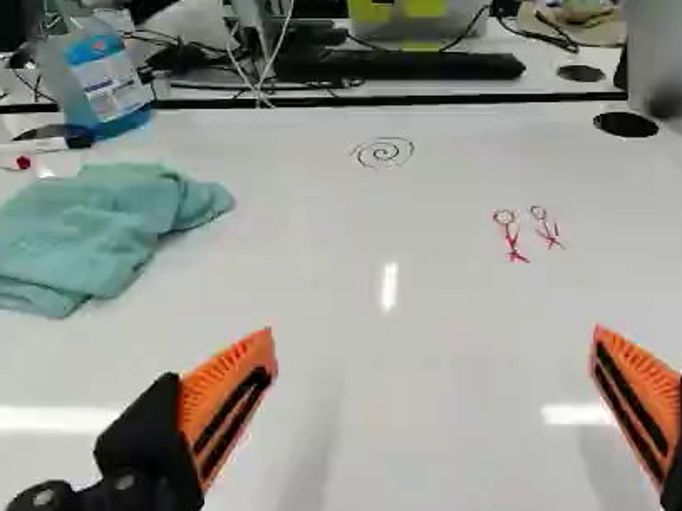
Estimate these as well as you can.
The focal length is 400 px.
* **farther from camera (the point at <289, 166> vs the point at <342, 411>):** the point at <289, 166>
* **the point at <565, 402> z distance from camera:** 9 inches
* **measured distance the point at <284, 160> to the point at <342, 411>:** 14 inches
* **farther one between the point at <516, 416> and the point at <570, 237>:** the point at <570, 237>
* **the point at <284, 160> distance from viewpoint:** 21 inches
